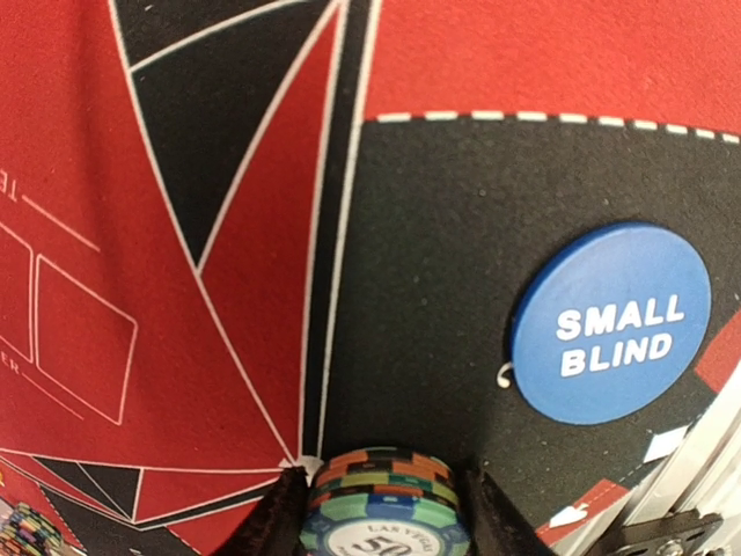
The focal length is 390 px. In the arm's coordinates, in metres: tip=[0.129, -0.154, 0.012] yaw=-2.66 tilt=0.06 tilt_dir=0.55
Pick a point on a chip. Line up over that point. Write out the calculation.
Chip: pixel (353, 524)
Going straight down, the gripper lands at: (385, 488)
Error right in the picture ~ -0.006 m
Error up in the picture ~ 0.009 m (as if seen from straight overhead; perspective puts the point's pixel below the landing spot)
Picture right, in the arm's axes = (cos(yaw), sin(yaw)) = (cos(-2.66), sin(-2.66)) = (-0.886, -0.463)
Picture up, in the arm's axes = (-sin(yaw), cos(yaw)) = (0.463, -0.886)
Move = error right * picture right + error up * picture up = -0.006 * (-0.886, -0.463) + 0.009 * (0.463, -0.886) = (0.009, -0.005) m
Target = tip + move = (0.129, -0.154) + (0.009, -0.005) = (0.138, -0.159) m
Distance to move = sqrt(0.009**2 + (-0.005)**2) = 0.010 m
Lined up already (within 0.02 m)? 0.010 < 0.02, so yes
